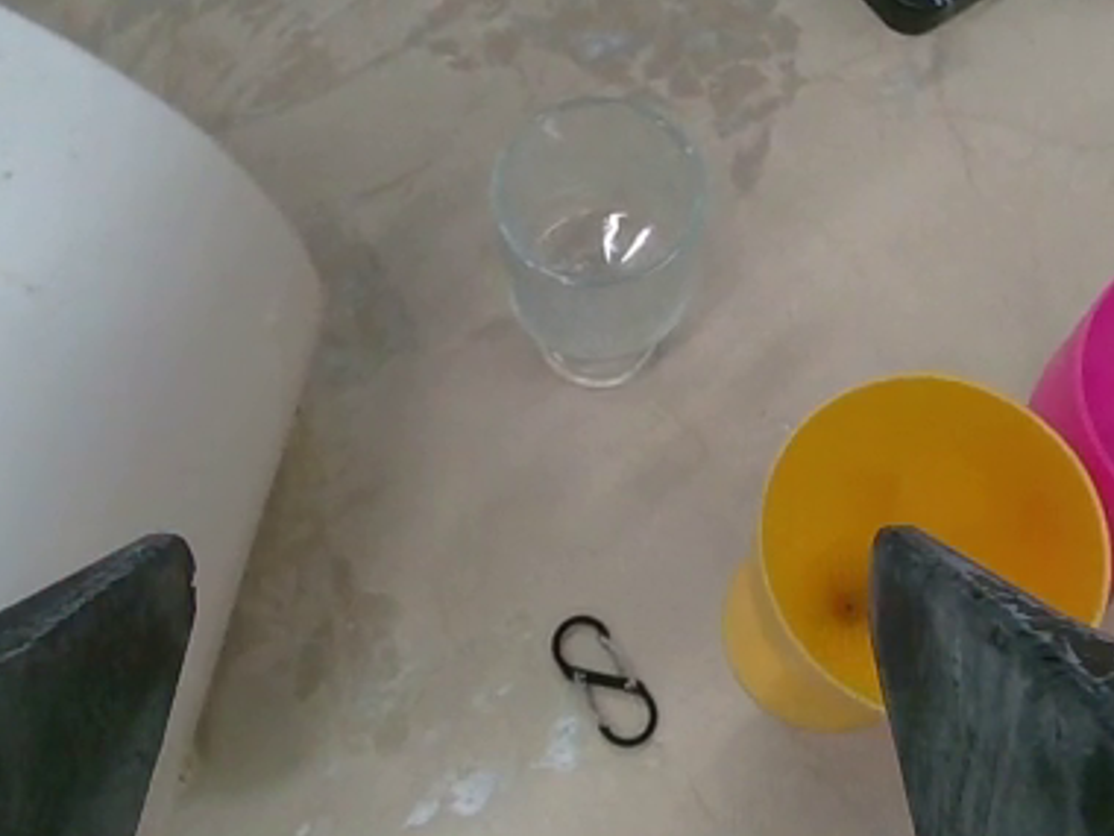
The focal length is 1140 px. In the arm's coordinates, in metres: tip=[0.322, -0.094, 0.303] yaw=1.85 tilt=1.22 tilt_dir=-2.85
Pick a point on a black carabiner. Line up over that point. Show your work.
Black carabiner: at (584, 679)
Going straight down, the gripper lands at: (595, 737)
Gap right in the image ≈ -0.003 m
Gap up in the image ≈ 0.020 m
Image right, in the arm's axes = (cos(yaw), sin(yaw)) = (cos(1.85), sin(1.85)) = (-0.276, 0.961)
Image up, in the arm's axes = (-sin(yaw), cos(yaw)) = (-0.961, -0.276)
Move = gap right × image right + gap up × image up = -0.003 × (-0.276, 0.961) + 0.020 × (-0.961, -0.276) = (-0.018, -0.008) m
Target = tip + move = (0.322, -0.094) + (-0.018, -0.008) = (0.304, -0.102) m
Distance to move = √((-0.018)² + (-0.008)²) = 0.01970 m
Already lined up (within 0.02 m)? 0.01970 < 0.02, so yes
